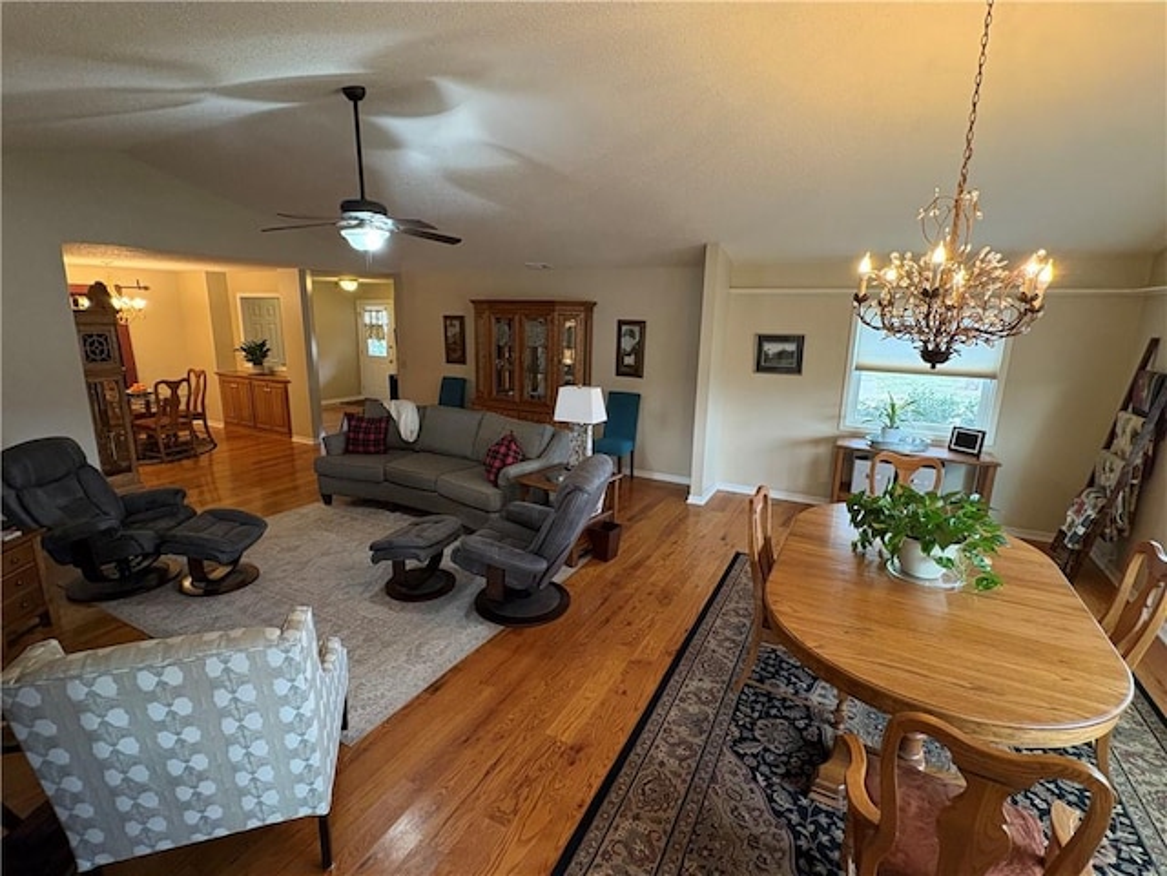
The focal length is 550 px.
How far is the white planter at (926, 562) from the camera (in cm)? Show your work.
Edge pixels: (897, 556), (952, 566)
True span ≈ 22.2 cm
Apparent span = sqrt((952 - 897)^2 + (566 - 556)^2) = 56 px
Depth = focal length * true span / apparent span = 550 * 22.2 / 56 = 218.0 cm
